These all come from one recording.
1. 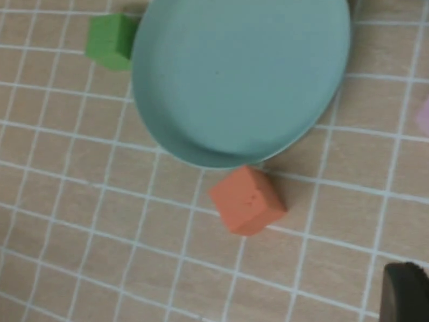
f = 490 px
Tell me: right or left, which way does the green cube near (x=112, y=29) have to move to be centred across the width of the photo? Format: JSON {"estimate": "right"}
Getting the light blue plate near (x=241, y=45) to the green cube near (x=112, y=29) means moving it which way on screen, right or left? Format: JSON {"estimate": "left"}
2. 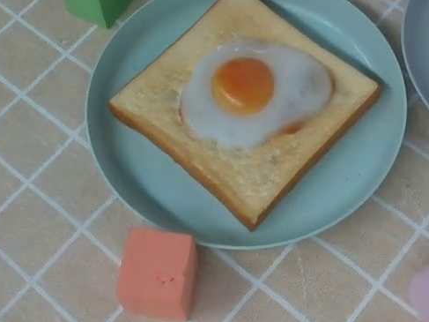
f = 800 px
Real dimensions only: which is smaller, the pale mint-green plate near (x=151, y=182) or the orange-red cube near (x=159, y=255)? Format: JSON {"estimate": "orange-red cube"}
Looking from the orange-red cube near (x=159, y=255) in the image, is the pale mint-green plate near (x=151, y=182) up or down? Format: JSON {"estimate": "up"}
